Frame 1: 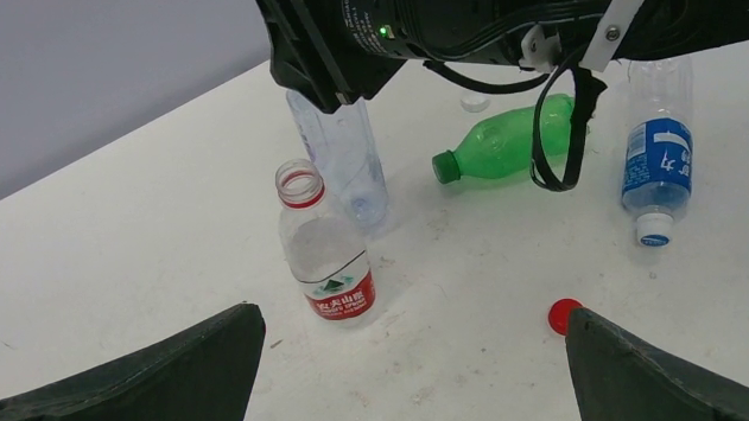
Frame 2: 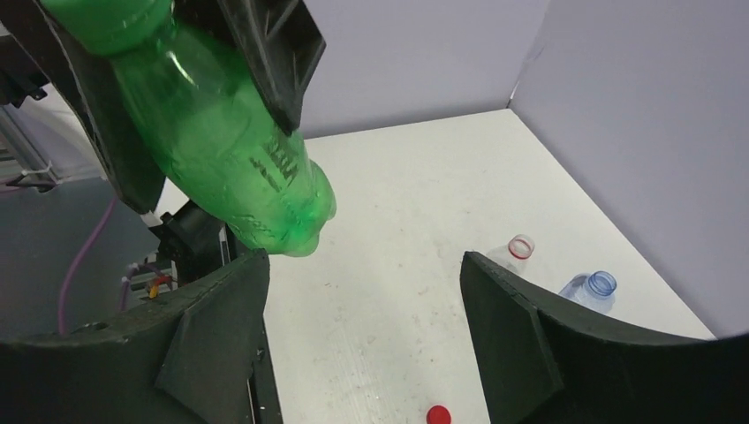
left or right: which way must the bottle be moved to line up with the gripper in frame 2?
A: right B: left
B
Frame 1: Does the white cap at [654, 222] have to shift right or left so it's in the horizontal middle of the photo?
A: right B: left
B
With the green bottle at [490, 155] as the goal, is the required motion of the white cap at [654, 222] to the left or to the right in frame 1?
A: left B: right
A
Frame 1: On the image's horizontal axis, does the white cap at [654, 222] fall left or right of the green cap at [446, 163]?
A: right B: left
A
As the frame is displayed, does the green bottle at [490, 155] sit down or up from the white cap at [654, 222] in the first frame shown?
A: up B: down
A
